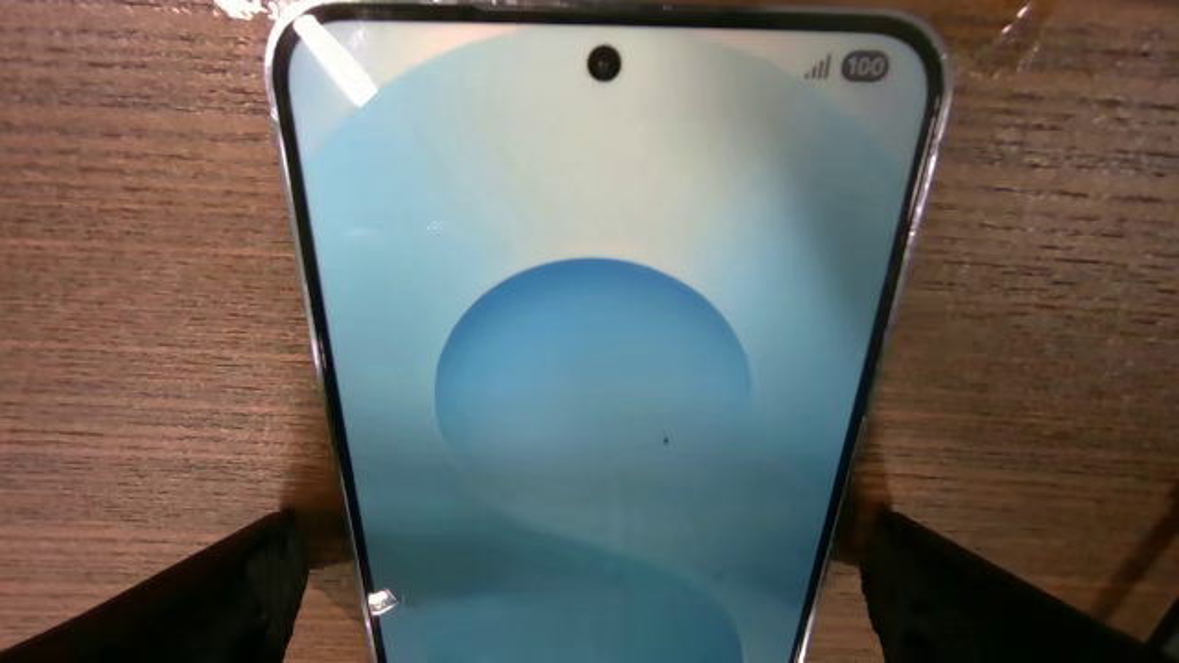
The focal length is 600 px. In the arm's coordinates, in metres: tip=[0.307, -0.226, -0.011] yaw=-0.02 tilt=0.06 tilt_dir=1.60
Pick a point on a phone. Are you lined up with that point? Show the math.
Phone: at (608, 186)
Where the gripper would land: (587, 542)
Gap right in the image ≈ 0.002 m
Gap up in the image ≈ 0.056 m
Image right, in the arm's axes = (cos(yaw), sin(yaw)) = (cos(-0.02), sin(-0.02)) = (1.000, -0.020)
Image up, in the arm's axes = (-sin(yaw), cos(yaw)) = (0.020, 1.000)
Move = gap right · image right + gap up · image up = 0.002 · (1.000, -0.020) + 0.056 · (0.020, 1.000) = (0.003, 0.056) m
Goal = tip + move = (0.307, -0.226) + (0.003, 0.056) = (0.310, -0.170) m
Length of the move = √(0.003² + 0.056²) = 0.056 m
Lined up (within 0.02 m)? 0.056 ≥ 0.02, so no
